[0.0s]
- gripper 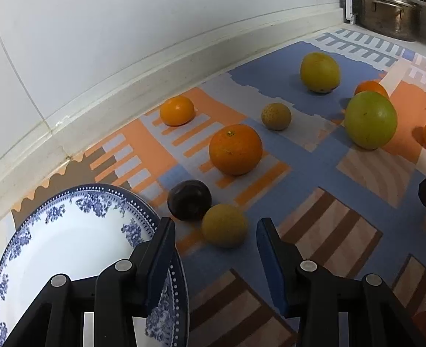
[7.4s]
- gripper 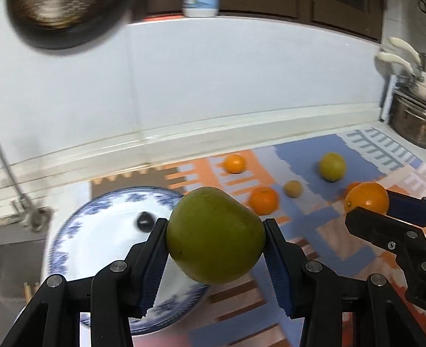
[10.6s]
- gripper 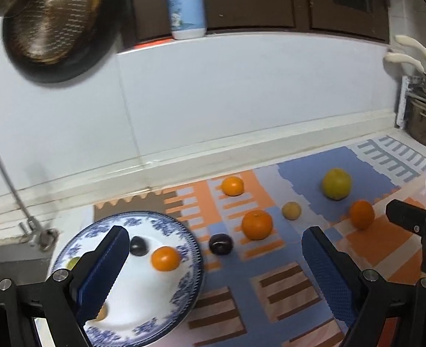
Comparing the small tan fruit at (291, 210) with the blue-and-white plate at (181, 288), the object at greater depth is the small tan fruit.
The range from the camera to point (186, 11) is 0.29 metres.
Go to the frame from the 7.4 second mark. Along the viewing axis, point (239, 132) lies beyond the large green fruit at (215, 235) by 0.34 metres.
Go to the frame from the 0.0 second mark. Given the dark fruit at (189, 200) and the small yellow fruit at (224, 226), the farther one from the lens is the dark fruit.
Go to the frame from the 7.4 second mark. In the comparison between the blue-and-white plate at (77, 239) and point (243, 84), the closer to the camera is the blue-and-white plate at (77, 239).
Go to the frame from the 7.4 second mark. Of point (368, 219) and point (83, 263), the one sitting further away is point (83, 263).
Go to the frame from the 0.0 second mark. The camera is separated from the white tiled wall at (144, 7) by 0.22 metres.
